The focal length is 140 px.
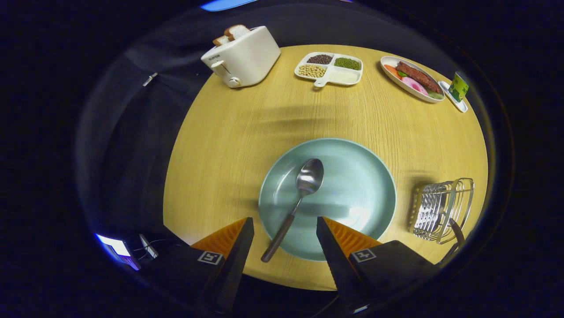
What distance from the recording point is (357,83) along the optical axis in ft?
0.787

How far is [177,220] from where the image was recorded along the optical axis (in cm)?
30.3

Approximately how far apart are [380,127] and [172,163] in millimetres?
554

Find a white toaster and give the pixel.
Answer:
(244, 57)

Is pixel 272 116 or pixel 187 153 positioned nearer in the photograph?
pixel 272 116

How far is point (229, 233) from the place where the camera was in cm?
10.4

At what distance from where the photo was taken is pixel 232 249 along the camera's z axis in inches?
3.18

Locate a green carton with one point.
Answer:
[458,88]

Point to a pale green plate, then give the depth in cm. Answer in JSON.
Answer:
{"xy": [361, 176], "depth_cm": 19.2}

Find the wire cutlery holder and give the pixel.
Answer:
(441,210)

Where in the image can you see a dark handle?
(456, 232)

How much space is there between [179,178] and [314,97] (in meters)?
0.414

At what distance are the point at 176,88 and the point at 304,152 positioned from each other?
0.845 m

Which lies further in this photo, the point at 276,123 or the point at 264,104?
the point at 264,104

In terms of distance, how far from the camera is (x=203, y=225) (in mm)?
264

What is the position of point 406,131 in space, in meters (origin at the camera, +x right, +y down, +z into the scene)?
(0.220, -0.070, 0.186)

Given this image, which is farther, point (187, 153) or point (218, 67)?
point (187, 153)

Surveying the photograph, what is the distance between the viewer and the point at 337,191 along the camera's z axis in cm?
19.9

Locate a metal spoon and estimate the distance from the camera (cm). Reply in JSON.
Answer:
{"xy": [310, 176], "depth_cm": 20.7}

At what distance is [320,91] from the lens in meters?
0.260

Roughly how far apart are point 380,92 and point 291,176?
275 millimetres

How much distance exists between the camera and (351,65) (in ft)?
0.800

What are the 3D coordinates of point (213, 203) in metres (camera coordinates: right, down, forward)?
(-0.150, 0.093, 0.267)
